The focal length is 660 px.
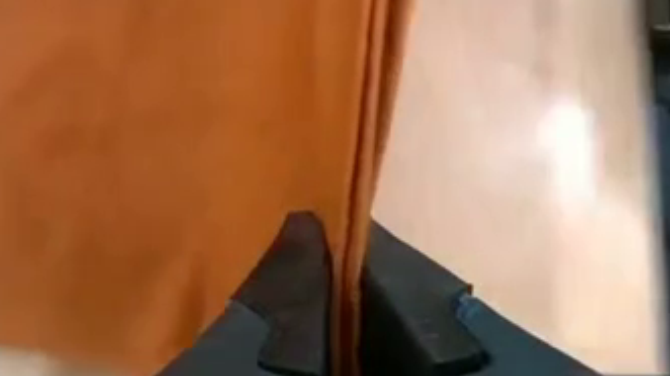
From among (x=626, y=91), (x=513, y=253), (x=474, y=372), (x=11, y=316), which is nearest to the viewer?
(x=474, y=372)

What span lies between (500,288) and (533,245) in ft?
0.062

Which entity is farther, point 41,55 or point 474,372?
point 41,55

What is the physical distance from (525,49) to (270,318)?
0.584 feet

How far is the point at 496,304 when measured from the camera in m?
0.197

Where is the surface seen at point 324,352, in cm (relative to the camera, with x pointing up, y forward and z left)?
(-1.6, 6.8, 0.1)

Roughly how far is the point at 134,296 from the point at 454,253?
0.300ft

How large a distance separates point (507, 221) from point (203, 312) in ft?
0.325

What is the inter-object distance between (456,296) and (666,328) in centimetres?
18.0

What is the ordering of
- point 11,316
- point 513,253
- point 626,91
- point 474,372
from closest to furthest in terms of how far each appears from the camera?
point 474,372 → point 11,316 → point 513,253 → point 626,91

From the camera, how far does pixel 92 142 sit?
0.149 m

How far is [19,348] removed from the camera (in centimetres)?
13.4

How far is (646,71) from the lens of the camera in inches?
9.87

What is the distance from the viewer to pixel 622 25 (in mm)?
250

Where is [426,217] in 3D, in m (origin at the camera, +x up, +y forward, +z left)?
(-0.008, 0.191, -0.025)

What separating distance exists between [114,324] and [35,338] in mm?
17

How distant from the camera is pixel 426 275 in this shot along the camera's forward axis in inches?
3.26

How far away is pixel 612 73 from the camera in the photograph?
241mm

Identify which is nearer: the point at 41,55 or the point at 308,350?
the point at 308,350

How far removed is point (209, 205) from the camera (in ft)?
0.514

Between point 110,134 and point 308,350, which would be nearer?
point 308,350

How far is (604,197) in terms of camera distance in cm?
22.6

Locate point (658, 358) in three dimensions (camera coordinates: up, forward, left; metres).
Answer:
(-0.053, 0.223, -0.101)
